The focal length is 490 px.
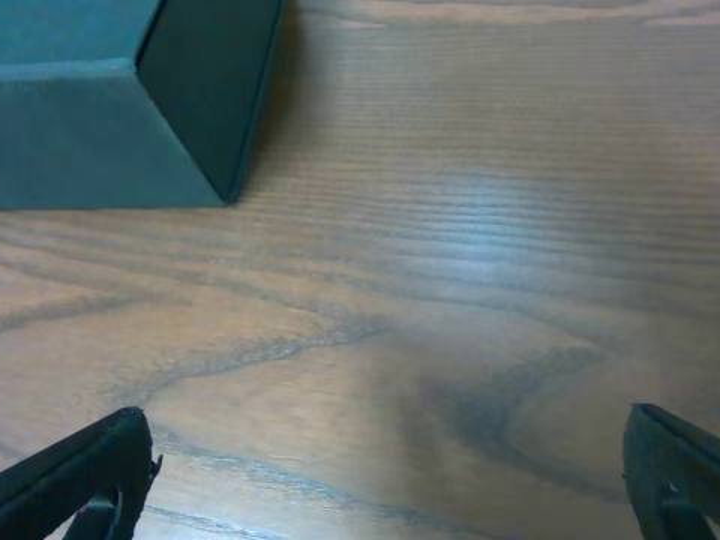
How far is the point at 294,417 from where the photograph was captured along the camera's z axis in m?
0.18

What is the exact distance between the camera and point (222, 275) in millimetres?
219

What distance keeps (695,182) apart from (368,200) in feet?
0.46

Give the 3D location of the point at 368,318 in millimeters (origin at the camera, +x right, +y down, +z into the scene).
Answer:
(4, 20, 198)

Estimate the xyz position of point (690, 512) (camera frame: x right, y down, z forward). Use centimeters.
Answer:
(5.2, 3.8, 7.4)

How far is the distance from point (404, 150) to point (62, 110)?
0.462 ft

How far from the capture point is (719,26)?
0.23 meters

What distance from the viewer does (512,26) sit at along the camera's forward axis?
10.20 inches

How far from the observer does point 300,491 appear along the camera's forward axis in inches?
6.81

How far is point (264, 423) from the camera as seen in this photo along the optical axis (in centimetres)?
18.6

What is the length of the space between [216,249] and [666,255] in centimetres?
19.1

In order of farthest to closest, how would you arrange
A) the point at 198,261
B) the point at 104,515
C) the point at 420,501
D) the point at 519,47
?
1. the point at 519,47
2. the point at 198,261
3. the point at 420,501
4. the point at 104,515

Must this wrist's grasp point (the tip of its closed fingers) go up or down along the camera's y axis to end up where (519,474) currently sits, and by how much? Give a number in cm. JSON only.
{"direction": "down", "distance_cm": 3.5}

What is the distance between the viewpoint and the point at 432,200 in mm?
218

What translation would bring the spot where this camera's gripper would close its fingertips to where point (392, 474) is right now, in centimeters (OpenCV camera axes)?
(0.8, 3.7, 7.5)

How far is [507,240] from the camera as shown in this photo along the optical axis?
203 mm

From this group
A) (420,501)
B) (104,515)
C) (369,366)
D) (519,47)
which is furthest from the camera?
(519,47)

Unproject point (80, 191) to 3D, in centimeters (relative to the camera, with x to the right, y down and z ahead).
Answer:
(-13.2, -3.7, 23.3)

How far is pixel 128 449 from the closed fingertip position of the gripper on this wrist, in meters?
0.05

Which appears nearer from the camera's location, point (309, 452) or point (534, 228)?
point (309, 452)

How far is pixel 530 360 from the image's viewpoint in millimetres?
179

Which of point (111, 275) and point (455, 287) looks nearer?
point (455, 287)

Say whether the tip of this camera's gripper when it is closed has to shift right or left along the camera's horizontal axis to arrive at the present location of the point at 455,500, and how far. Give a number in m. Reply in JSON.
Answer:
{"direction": "right", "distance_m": 0.029}

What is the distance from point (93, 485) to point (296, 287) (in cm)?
13.3

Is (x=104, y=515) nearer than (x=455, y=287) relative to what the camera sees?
Yes

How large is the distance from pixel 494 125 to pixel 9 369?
24.5cm

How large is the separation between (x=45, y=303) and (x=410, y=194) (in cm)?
17.6
